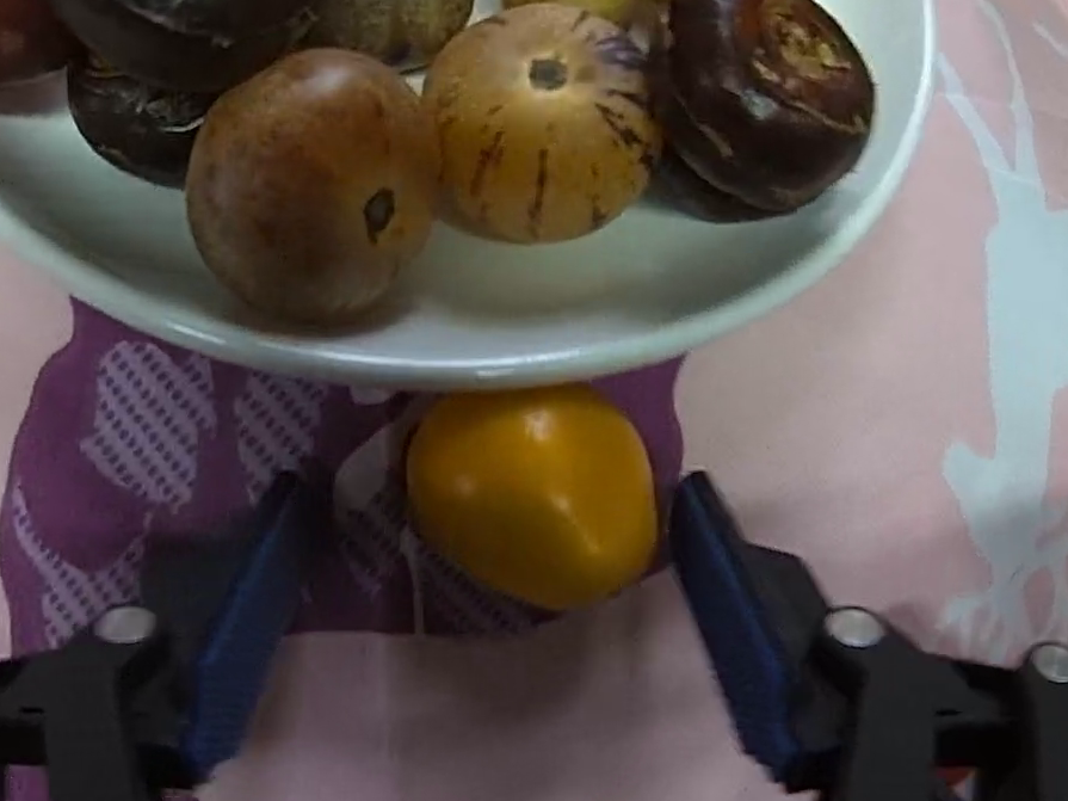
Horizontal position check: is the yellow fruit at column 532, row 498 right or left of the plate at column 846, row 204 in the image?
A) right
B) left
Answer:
B)
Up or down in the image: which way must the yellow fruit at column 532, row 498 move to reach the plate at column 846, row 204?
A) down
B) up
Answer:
B)
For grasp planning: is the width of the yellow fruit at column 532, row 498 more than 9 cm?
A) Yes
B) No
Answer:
B)
